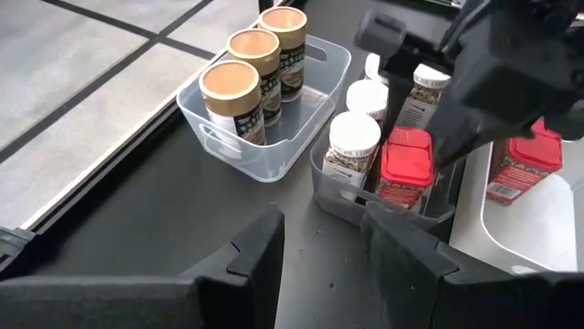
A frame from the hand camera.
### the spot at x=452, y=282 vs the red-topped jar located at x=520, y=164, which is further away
The red-topped jar located at x=520, y=164 is farther.

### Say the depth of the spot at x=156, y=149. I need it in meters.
Its depth is about 0.39 m.

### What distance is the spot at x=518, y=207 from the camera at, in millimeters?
The camera is 340 mm from the spot at x=518, y=207.

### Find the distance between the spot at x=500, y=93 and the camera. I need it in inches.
That's 6 in.

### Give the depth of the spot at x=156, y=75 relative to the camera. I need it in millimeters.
It's about 1688 mm away.

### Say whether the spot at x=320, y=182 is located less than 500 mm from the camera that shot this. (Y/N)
Y

